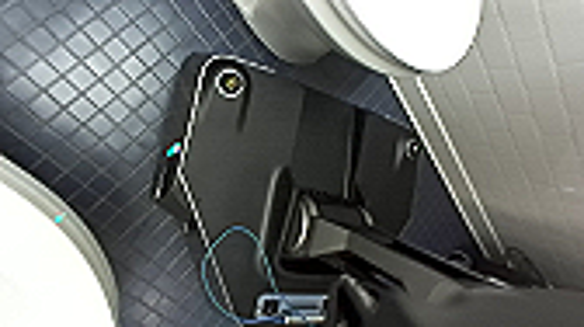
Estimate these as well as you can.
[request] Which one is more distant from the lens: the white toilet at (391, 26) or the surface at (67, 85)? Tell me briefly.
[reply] The surface at (67, 85), I'd say.
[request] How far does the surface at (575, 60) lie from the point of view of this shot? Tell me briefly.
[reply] Around 71.7 cm.
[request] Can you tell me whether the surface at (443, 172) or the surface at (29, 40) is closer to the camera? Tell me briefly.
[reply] Closer: the surface at (29, 40)
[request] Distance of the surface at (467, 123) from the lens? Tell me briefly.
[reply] It's 109.2 cm away.
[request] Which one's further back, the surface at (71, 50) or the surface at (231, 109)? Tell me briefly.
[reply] The more distant is the surface at (71, 50).
